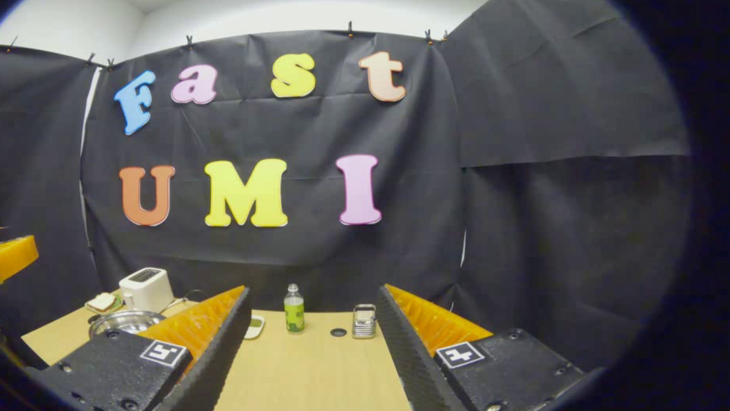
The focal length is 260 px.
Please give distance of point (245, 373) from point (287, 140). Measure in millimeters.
989 millimeters
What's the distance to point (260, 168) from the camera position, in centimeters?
98.0 centimeters
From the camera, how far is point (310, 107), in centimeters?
101.8 centimeters
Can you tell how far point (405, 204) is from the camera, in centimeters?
105.6 centimeters
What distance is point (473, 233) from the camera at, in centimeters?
98.6 centimeters
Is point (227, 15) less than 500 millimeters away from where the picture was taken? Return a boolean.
false
